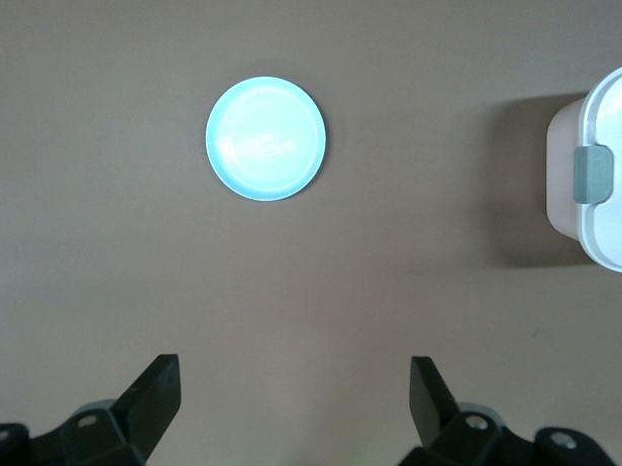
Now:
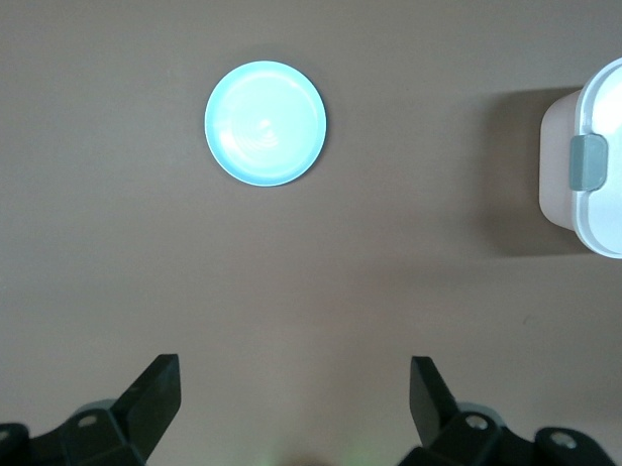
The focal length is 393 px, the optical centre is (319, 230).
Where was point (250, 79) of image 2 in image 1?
[250, 94]
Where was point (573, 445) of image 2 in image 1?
on the gripper
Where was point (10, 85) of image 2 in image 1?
[22, 107]
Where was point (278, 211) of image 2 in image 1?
[280, 224]
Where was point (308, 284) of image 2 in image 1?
[312, 297]
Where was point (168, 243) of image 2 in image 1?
[173, 257]
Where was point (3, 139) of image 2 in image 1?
[16, 159]
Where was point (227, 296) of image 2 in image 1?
[232, 308]
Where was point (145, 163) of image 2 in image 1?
[150, 180]
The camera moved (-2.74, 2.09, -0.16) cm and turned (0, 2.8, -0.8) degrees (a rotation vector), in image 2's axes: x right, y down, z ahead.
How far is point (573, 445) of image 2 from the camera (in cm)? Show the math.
Same point in image 1: it moves with the camera, so can't triangulate
Depth ≈ 9.3 cm
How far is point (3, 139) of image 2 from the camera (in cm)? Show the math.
Same point in image 1: (16, 159)
Lens distortion: small
With the camera's turn undone = (16, 159) rotated by (0, -2.8, 0.8) degrees = (-15, 152)
Disparity in x = -15 − 3 = -18 px
Pixels from centre = -15 − 319 = -334 px
Depth = (focal length × move right − pixels from centre × move ahead) ÷ disparity = (393 × (-2.74) − (-334) × (-0.16)) ÷ (-18) = (-1076.82 − 53.44) ÷ (-18) = -1130.26 ÷ (-18) = 62.8 cm
